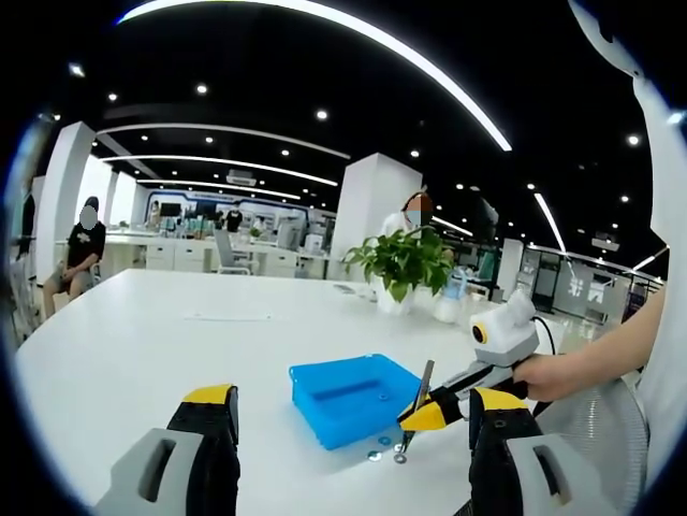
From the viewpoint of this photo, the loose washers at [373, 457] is 20.5 centimetres away.
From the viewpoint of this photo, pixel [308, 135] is 298.5 centimetres away.
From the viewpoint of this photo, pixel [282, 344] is 45.5 centimetres away.
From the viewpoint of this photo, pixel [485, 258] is 160.9 centimetres away.
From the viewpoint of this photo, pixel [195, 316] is 47.1 centimetres away.
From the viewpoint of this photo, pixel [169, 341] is 32.5 centimetres away.
